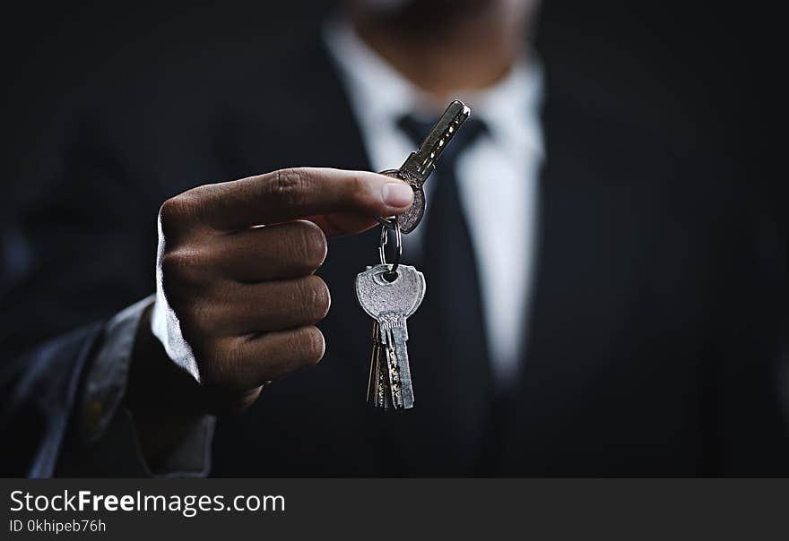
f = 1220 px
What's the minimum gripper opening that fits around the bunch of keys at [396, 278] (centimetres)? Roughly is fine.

3 centimetres

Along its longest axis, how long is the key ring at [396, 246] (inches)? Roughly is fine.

1 inch

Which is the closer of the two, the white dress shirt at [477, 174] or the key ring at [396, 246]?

the key ring

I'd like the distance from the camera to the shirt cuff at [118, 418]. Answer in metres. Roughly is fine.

0.62 metres

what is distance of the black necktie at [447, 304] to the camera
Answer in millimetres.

809 millimetres

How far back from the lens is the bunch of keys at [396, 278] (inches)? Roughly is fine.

21 inches

